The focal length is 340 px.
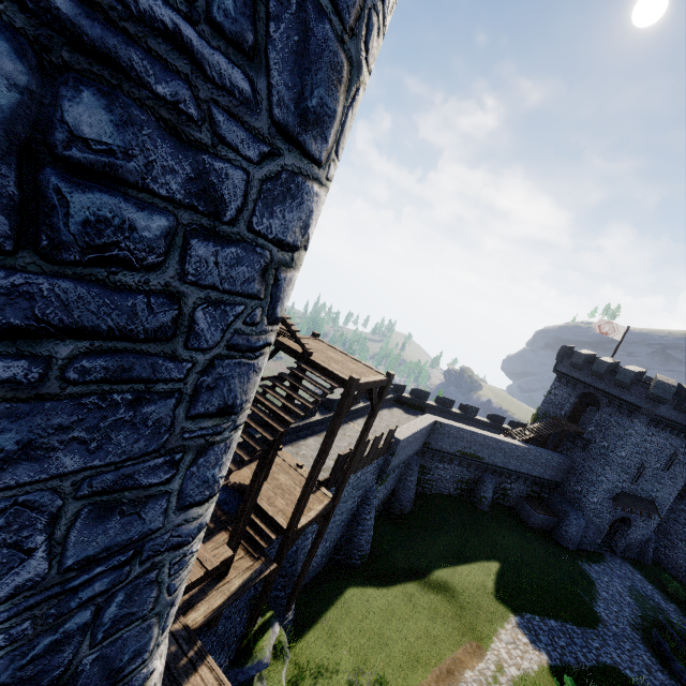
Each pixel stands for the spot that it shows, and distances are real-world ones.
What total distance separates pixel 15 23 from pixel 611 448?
4101 cm

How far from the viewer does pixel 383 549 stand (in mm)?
24859

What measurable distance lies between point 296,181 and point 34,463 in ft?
7.48

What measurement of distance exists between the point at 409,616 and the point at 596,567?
2134 centimetres

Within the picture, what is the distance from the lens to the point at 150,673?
379 centimetres

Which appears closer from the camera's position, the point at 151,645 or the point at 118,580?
the point at 118,580

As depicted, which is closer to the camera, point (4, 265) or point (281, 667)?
point (4, 265)

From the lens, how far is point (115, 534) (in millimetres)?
2451

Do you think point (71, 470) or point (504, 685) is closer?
point (71, 470)

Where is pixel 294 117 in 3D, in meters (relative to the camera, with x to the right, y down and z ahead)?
(-0.31, -1.44, 2.19)

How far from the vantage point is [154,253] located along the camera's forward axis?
1.85m

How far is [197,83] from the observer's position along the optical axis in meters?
1.67

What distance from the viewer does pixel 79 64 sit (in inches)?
52.2

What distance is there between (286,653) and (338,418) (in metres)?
11.2

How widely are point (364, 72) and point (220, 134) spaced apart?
55.8 inches

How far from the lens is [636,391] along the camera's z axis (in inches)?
1201

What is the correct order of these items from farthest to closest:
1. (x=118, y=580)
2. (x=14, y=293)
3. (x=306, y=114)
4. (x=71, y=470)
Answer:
(x=118, y=580) → (x=306, y=114) → (x=71, y=470) → (x=14, y=293)

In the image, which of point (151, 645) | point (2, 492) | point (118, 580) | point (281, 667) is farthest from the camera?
point (281, 667)

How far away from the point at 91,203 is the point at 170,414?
1417 millimetres

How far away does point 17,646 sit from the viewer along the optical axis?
220 cm

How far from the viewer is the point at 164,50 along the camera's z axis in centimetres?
152

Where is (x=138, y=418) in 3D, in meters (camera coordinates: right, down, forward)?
(-1.31, 0.49, 2.20)

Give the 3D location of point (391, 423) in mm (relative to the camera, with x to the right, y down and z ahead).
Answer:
(3897, 6466, 27406)
